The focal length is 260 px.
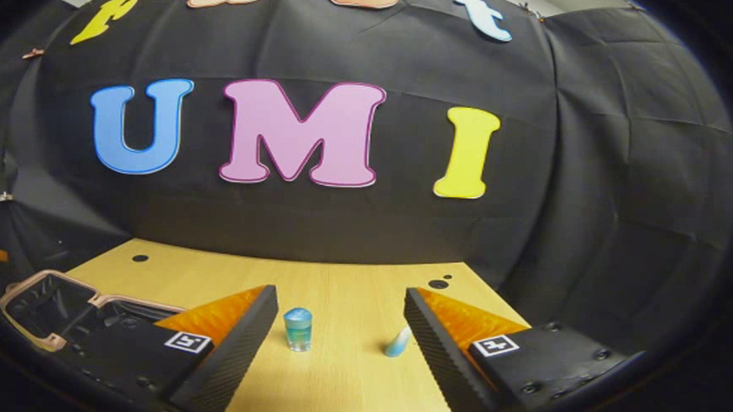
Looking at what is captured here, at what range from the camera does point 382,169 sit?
0.623 meters

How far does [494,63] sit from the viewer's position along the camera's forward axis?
0.568 metres

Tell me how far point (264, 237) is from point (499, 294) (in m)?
0.960

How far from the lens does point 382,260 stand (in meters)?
0.737

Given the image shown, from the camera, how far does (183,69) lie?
1.332ft

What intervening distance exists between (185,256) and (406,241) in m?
0.662

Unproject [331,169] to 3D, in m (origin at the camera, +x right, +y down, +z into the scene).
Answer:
(-0.083, -0.097, 0.598)

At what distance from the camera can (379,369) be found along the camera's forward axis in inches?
13.86

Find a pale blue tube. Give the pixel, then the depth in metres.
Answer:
[398,341], 0.372 metres

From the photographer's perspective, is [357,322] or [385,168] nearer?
[357,322]

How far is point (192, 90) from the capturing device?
44.1 centimetres

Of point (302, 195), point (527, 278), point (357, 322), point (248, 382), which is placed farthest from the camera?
point (527, 278)

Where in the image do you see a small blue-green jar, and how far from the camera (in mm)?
(297,328), 337 mm

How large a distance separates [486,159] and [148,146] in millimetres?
946

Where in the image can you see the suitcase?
(52, 297)

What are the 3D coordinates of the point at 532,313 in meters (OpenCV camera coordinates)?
(0.694, 0.486, 0.739)

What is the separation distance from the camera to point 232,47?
424 millimetres

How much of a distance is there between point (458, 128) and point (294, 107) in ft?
1.390

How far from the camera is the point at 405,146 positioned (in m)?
0.611

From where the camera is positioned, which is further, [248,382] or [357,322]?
[357,322]
